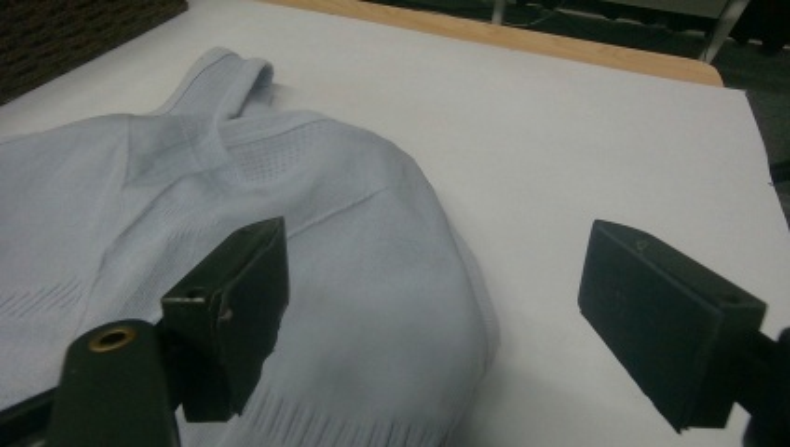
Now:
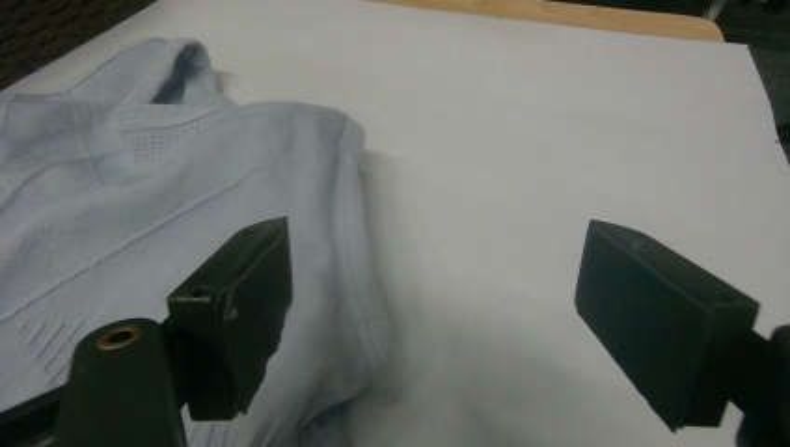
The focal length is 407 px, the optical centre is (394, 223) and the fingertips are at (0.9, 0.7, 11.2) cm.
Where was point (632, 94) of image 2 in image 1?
[638, 130]
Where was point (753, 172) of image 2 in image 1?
[749, 209]
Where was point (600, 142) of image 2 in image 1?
[609, 172]
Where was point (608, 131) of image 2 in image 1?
[616, 162]
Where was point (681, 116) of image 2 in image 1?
[683, 153]
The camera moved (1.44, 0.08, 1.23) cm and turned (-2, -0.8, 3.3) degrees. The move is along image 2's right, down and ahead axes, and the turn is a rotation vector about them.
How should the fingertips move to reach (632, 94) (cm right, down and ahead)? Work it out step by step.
Same point in image 1: (638, 130)
Lens distortion: small
With the camera's turn undone = (638, 130) rotated by (2, 0.8, -3.3) degrees = (642, 100)
Disparity in x = 642 − 632 = 10 px
Pixels from centre = 642 − 394 = 248 px
Depth = (focal length × move right − pixels from centre × move ahead) ÷ disparity = (407 × 1.44 − 248 × 1.23) ÷ 10 = (586.08 − 305.04) ÷ 10 = 281.04 ÷ 10 = 28.1 cm
Right of the camera ≈ 16.6 cm
Down from the camera ≈ -9.0 cm
From the fingertips = (right, down, depth) − fingertips = (16.6, -9.0, 28.1) − (0.9, 0.7, 11.2) = (15.7, -9.7, 16.9) cm
Between the fingers? no
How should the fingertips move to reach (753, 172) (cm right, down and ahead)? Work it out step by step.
Same point in image 1: (749, 209)
Lens distortion: small
With the camera's turn undone = (749, 209) rotated by (2, 0.8, -3.3) degrees = (758, 174)
Disparity in x = 758 − 753 = 5 px, too small to triangulate
Depth by eye ≈ 23.3 cm
Right of the camera ≈ 20.8 cm
Down from the camera ≈ -2.9 cm
From the fingertips = (right, down, depth) − fingertips = (20.8, -2.9, 23.3) − (0.9, 0.7, 11.2) = (19.9, -3.6, 12.1) cm
Between the fingers? no
